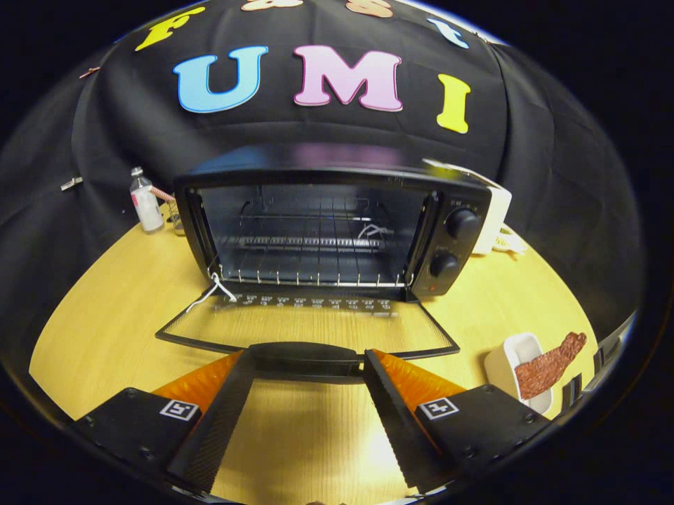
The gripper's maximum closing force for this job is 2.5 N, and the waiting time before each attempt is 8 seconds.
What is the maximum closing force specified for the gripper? 2.5 N
Estimate how far from the lens the wooden table near <119, 322> is. No need to be exact. 22 centimeters
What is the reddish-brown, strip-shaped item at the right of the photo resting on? A small white container
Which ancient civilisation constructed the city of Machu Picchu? Machu Picchu was constructed by the Inca civilisation.
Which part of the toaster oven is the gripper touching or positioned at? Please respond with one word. Door
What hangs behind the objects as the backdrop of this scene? Black fabric with colourful letters
what depth is the small white bottle near <145, 203> at
No need to be exact. 38 centimeters
